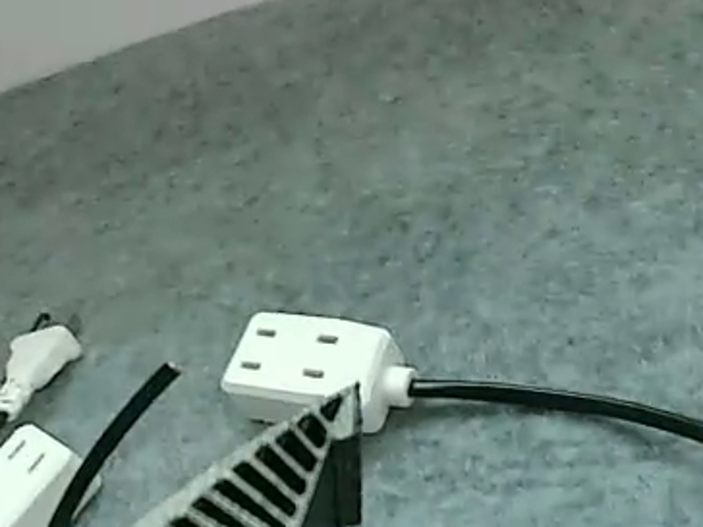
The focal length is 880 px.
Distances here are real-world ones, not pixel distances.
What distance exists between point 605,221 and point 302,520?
18.9 cm

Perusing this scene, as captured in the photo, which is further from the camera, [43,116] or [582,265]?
[43,116]

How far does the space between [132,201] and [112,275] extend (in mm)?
40

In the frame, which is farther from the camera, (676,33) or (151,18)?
(151,18)

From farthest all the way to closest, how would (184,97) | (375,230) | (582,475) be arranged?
(184,97)
(375,230)
(582,475)

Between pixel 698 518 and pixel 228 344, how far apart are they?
0.159 meters

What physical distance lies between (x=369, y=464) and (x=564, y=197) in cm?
10.8

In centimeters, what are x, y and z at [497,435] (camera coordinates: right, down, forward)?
(3.9, 4.6, 23.2)

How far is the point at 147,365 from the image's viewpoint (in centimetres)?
30.5

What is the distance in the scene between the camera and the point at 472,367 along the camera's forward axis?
0.824 feet

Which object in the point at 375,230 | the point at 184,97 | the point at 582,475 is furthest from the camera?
the point at 184,97

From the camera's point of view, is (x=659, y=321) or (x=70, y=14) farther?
(x=70, y=14)

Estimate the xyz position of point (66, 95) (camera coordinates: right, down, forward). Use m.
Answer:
(-0.142, -0.084, 0.446)

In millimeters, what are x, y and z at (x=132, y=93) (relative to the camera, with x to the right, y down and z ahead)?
(-105, -81, 426)

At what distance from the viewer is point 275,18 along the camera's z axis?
42.6 cm

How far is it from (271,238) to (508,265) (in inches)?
3.75

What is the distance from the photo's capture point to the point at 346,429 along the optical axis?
12.2cm

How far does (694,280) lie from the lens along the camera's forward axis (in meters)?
0.242

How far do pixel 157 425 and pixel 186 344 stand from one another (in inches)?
1.27

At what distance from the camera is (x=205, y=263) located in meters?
0.329

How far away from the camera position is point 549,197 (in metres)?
0.284

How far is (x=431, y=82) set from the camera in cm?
34.9

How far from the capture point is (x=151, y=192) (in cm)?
37.0
